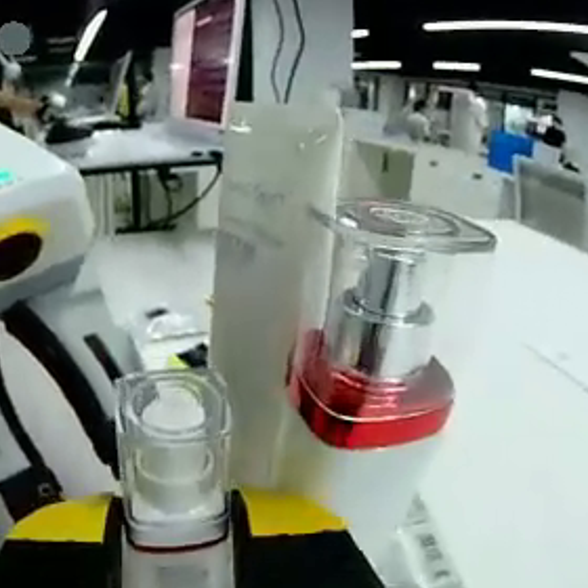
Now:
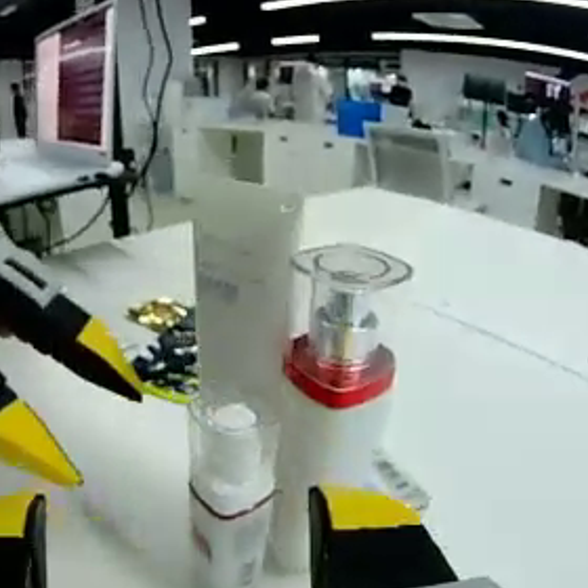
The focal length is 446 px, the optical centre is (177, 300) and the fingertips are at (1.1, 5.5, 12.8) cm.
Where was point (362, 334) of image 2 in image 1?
[404, 333]
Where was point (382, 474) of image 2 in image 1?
[422, 552]
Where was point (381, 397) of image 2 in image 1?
[424, 441]
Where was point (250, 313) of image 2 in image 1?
[267, 291]
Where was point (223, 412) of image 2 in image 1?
[158, 406]
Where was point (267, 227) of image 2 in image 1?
[297, 166]
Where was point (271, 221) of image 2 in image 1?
[302, 156]
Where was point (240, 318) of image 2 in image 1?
[255, 297]
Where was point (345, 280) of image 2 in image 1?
[387, 237]
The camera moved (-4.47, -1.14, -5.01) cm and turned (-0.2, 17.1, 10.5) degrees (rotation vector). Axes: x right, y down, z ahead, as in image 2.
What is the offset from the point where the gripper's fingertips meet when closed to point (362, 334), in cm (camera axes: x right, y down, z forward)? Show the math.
Match in image 1: (404, 333)
Lens distortion: significant, but it mostly cancels in the depth
With the camera's turn undone = (404, 333) rotated by (0.2, -17.1, -10.5) degrees = (257, 302)
Disparity in x = 257 - 362 = -105 px
Pixels from centre = 257 - 177 = 80 px
Depth = (focal length * move right - pixels from centre * move ahead) / disparity = (446 * (-4.47) - 80 * (-5.01)) / (-105) = (-1993.62 - (-400.8)) / (-105) = -1592.82 / (-105) = 15.2 cm
Right of the camera: about 6.7 cm
Down from the camera: about 1.2 cm
Offset = (right, down, depth) - fingertips = (6.7, 1.2, 15.2) - (1.1, 5.5, 12.8) = (5.6, -4.3, 2.4) cm
Between the fingers? no
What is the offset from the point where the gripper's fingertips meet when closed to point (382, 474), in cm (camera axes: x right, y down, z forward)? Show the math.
Match in image 1: (422, 552)
Lens distortion: too large to triangulate
Depth: about 22.7 cm
Right of the camera: about 12.0 cm
Down from the camera: about 10.2 cm
Offset = (right, down, depth) - fingertips = (12.0, 10.2, 22.7) - (1.1, 5.5, 12.8) = (10.9, 4.7, 9.9) cm
Between the fingers? no
